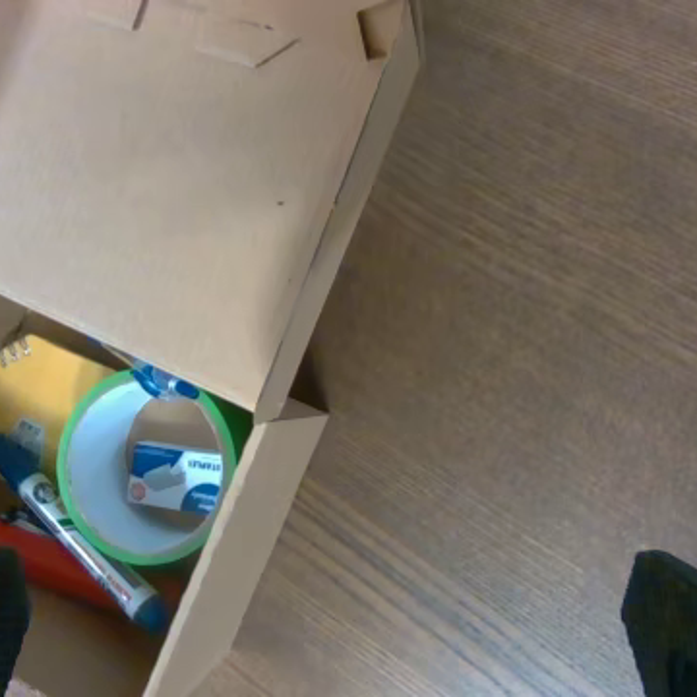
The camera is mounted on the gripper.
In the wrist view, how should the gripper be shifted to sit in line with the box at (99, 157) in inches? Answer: left by 3.6 / up by 1.4
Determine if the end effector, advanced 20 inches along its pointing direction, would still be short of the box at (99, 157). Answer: No
